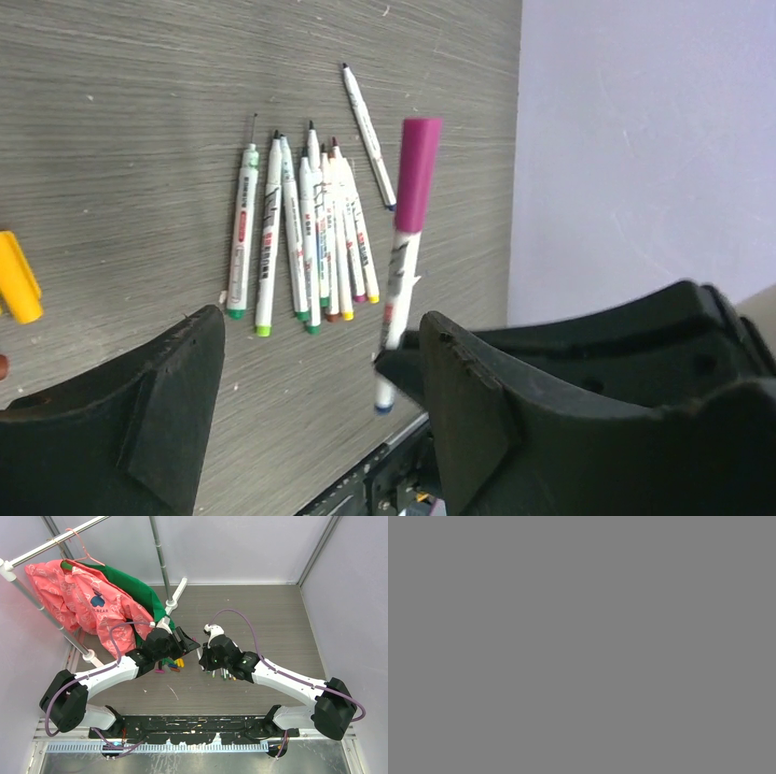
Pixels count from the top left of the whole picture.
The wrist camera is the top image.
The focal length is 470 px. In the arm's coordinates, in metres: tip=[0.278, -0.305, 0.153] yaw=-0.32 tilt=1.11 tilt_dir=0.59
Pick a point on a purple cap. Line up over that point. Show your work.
Purple cap: at (417, 173)
Going straight down, the gripper lands at: (112, 281)
Error right in the image ≈ 0.027 m
Error up in the image ≈ 0.047 m
Image right, in the arm's axes = (cos(yaw), sin(yaw)) = (cos(-0.32), sin(-0.32)) = (0.949, -0.315)
Image up, in the arm's axes = (-sin(yaw), cos(yaw)) = (0.315, 0.949)
Move = error right × image right + error up × image up = 0.027 × (0.949, -0.315) + 0.047 × (0.315, 0.949) = (0.040, 0.036) m
New position = tip + move = (0.278, -0.305) + (0.040, 0.036) = (0.318, -0.269) m
Distance to move = √(0.040² + 0.036²) = 0.054 m
Lined up already (within 0.02 m)? 0.054 ≥ 0.02, so no
